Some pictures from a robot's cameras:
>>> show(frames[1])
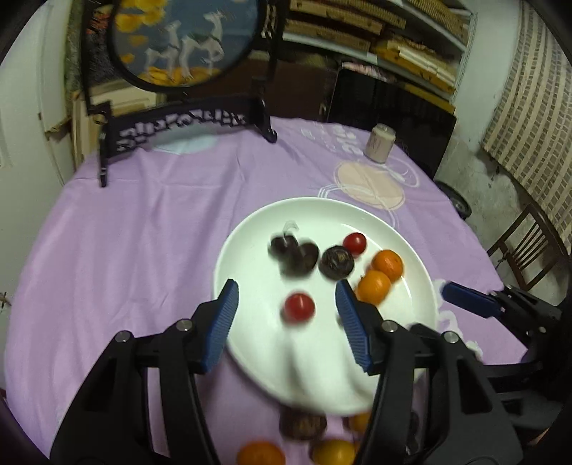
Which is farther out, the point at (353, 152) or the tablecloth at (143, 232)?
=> point at (353, 152)
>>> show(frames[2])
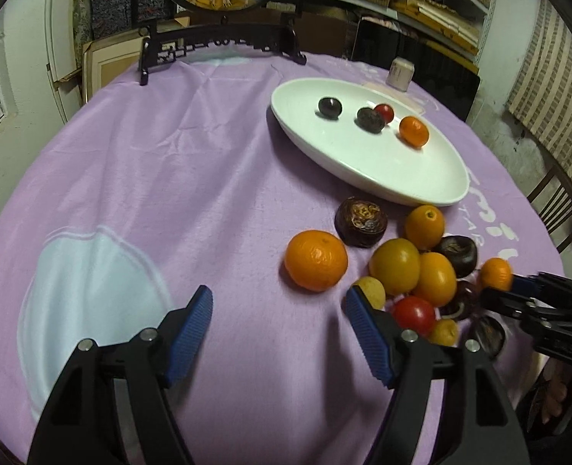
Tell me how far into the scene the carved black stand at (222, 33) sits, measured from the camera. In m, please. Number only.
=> 0.373
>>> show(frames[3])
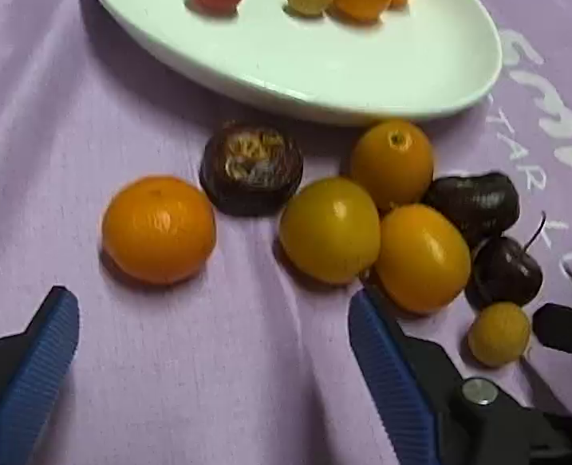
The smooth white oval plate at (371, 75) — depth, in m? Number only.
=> 0.255
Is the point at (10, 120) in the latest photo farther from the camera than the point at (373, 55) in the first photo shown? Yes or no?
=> no
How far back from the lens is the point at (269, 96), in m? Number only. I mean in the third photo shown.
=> 0.186
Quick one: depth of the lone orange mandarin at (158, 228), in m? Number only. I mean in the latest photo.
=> 0.147
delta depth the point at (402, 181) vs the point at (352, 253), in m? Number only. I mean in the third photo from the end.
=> 0.206
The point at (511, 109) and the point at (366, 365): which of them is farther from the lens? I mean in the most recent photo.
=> point at (511, 109)
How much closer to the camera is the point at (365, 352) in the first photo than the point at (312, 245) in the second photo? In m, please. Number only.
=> 0.062
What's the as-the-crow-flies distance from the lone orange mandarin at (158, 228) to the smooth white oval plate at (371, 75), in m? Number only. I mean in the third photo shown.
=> 0.162
